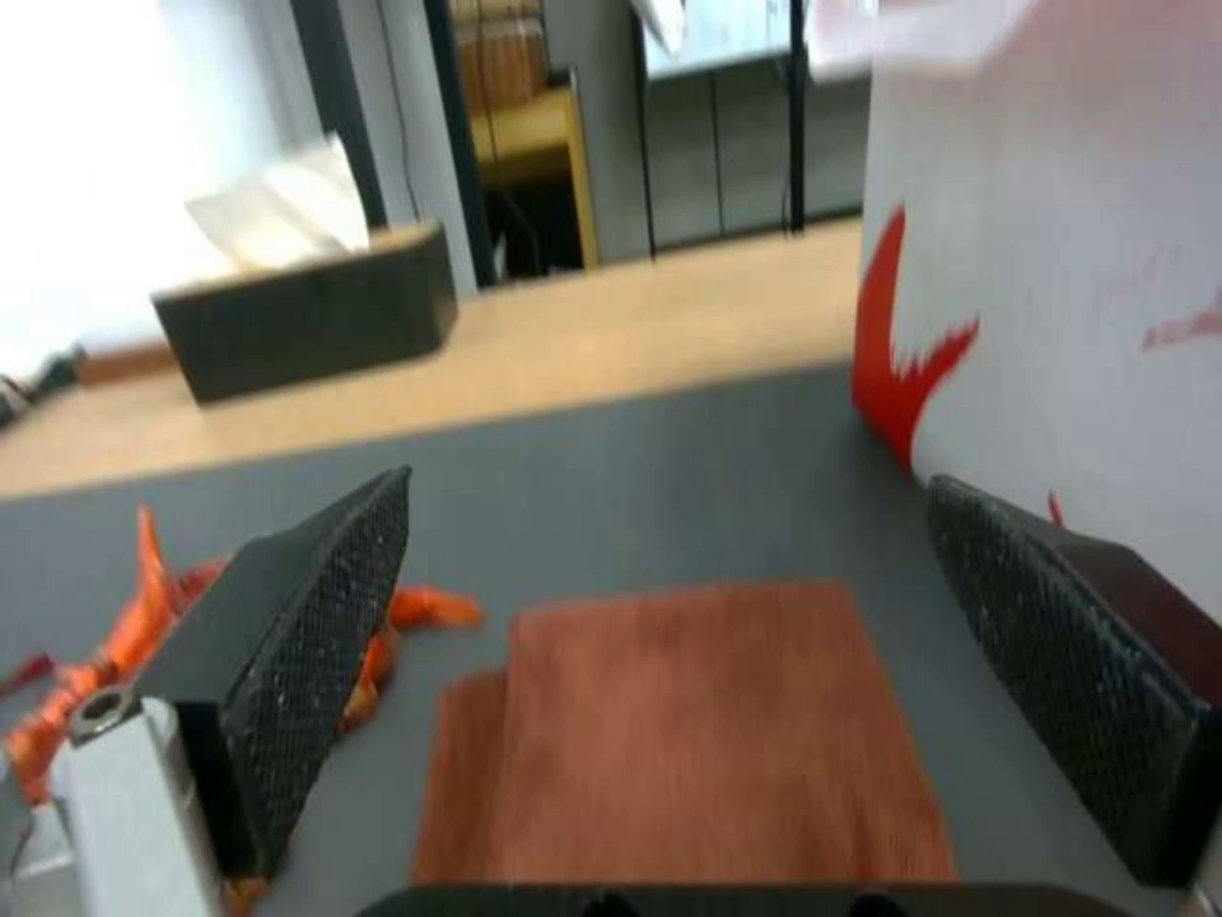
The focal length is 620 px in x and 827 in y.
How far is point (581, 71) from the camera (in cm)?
240.8
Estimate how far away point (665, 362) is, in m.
0.47
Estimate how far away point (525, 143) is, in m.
2.05
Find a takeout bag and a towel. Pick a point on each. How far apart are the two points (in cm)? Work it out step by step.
Takeout bag: pixel (1055, 256), depth ≈ 16.8 cm
Towel: pixel (688, 740), depth ≈ 19.6 cm
Gap across the image ≈ 14.6 cm
Depth gap = 19.6 - 16.8 = 2.8 cm
Distance = sqrt(gap across the image^2 + depth gap^2) = sqrt(14.6^2 + 2.8^2) = 14.9 cm
